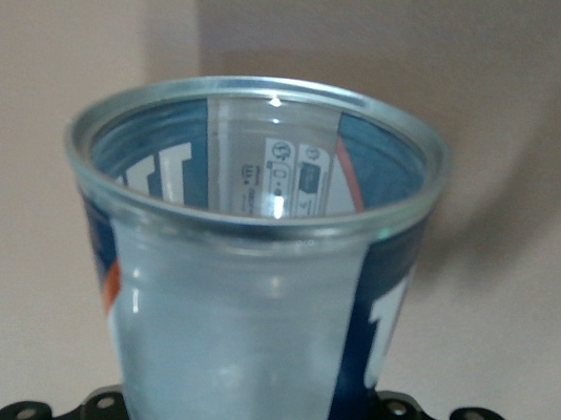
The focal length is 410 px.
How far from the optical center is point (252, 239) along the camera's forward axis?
0.069 m

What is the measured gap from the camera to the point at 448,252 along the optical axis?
5.88 inches

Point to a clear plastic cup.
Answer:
(257, 282)

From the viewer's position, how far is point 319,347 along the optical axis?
3.21 inches

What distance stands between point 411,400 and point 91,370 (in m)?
0.191

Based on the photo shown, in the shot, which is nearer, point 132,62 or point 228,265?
point 228,265

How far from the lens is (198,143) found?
0.133 m

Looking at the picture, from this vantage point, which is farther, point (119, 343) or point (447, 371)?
point (447, 371)

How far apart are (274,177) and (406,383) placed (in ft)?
0.386

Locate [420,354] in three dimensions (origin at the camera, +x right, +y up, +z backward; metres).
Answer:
(0.061, -0.062, -0.173)

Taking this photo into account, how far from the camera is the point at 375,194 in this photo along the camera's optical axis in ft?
0.432

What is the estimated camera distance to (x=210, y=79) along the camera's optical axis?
0.126m

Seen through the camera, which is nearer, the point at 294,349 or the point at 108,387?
the point at 294,349

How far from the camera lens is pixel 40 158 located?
0.543 feet

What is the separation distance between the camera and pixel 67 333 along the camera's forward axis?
0.218 meters

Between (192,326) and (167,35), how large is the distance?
3.92 inches

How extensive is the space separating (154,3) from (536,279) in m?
0.162

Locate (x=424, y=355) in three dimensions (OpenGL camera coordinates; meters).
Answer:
(0.062, -0.063, -0.173)
